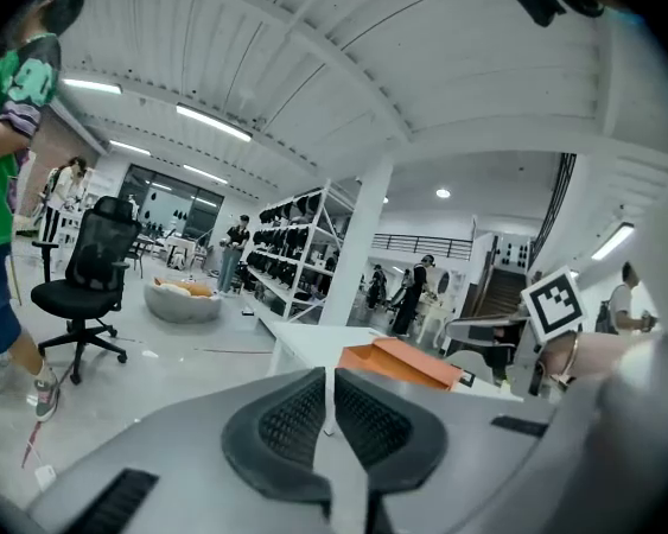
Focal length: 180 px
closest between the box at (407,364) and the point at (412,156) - The box at (407,364)
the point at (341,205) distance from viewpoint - 2.26 m
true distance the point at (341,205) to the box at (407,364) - 2.12 m
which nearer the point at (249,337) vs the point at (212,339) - The point at (212,339)
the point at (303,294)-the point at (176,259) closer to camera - The point at (303,294)
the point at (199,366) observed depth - 1.13 m
